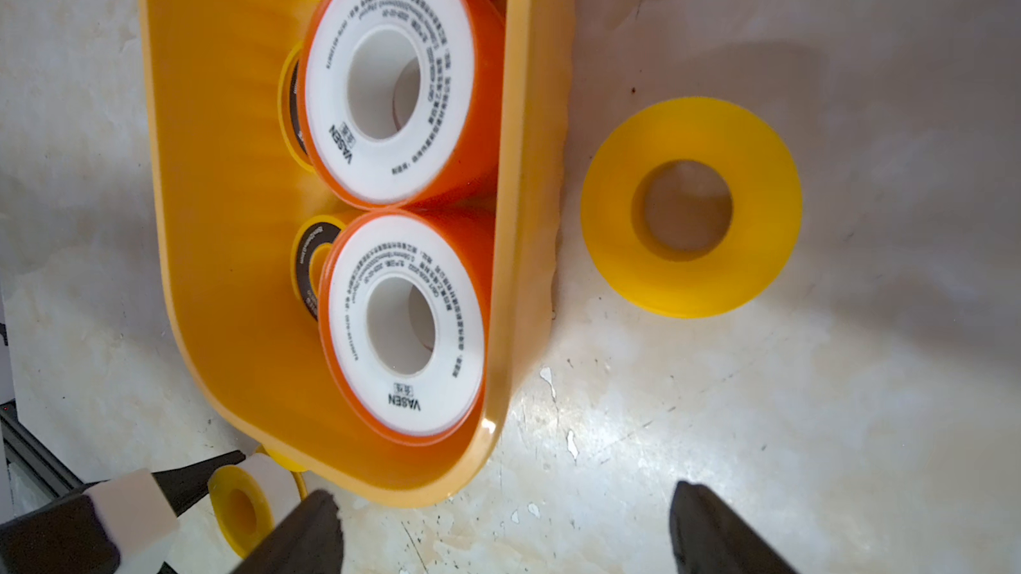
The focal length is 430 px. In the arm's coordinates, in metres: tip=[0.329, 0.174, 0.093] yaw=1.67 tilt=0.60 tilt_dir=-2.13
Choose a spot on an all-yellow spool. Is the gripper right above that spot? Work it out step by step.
All-yellow spool: at (673, 283)
Spot straight below the gripper: (612, 387)
Gap right in the image: about 0.024 m
Gap up in the image: about 0.043 m
Image right, in the arm's axes = (cos(yaw), sin(yaw)) = (cos(1.67), sin(1.67)) = (-0.099, 0.995)
Image up, in the arm's axes = (-sin(yaw), cos(yaw)) = (-0.995, -0.099)
Move = gap right * image right + gap up * image up = 0.024 * (-0.099, 0.995) + 0.043 * (-0.995, -0.099) = (-0.045, 0.020) m
Goal = tip + move = (0.329, 0.174) + (-0.045, 0.020) = (0.284, 0.194) m
Length of the move = sqrt((-0.045)^2 + 0.020^2) = 0.049 m
Lined up (within 0.02 m)? 0.049 >= 0.02, so no
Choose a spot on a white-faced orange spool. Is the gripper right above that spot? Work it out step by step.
White-faced orange spool: at (408, 267)
Spot straight below the gripper: (612, 387)
Gap right in the image: about -0.053 m
Gap up in the image: about 0.045 m
Image right, in the arm's axes = (cos(yaw), sin(yaw)) = (cos(1.67), sin(1.67)) = (-0.099, 0.995)
Image up, in the arm's axes = (-sin(yaw), cos(yaw)) = (-0.995, -0.099)
Move = gap right * image right + gap up * image up = -0.053 * (-0.099, 0.995) + 0.045 * (-0.995, -0.099) = (-0.040, -0.057) m
Goal = tip + move = (0.329, 0.174) + (-0.040, -0.057) = (0.289, 0.117) m
Length of the move = sqrt((-0.040)^2 + (-0.057)^2) = 0.070 m
Lined up (within 0.02 m)? 0.070 >= 0.02, so no
